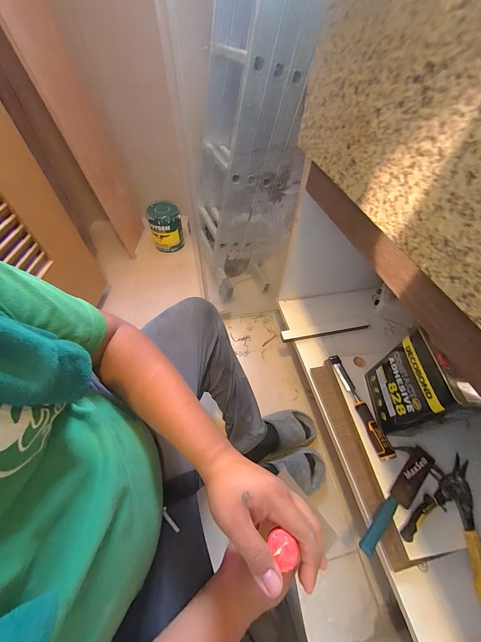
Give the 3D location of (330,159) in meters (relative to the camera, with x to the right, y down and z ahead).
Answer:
(0.160, -0.287, 0.411)

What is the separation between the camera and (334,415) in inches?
24.99

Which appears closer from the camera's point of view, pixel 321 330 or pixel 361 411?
pixel 361 411

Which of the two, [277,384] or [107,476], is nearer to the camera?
[107,476]

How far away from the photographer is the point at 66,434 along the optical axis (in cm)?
23.4

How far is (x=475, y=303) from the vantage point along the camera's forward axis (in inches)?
8.82

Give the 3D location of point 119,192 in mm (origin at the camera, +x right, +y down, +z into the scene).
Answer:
(-747, -791, 1425)

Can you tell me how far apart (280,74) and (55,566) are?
106.6cm

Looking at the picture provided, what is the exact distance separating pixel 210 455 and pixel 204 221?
3.831 feet

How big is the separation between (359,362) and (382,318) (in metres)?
0.236

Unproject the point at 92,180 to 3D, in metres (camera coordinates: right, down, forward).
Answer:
(-0.882, -0.840, 1.375)

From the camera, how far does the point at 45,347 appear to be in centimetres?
17.4

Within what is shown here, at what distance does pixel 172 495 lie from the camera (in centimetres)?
35.9

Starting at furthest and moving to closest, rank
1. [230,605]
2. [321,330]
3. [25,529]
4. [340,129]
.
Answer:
[321,330], [340,129], [230,605], [25,529]

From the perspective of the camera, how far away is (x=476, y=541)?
45.1 cm

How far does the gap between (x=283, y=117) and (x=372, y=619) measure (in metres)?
1.382

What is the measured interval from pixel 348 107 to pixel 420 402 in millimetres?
539

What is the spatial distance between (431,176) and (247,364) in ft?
2.452

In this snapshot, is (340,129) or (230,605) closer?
(230,605)

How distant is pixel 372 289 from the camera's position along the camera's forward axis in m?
0.954

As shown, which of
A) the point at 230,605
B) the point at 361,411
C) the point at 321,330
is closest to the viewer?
the point at 230,605

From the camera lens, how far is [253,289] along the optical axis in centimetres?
115.1

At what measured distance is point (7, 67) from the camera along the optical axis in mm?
774
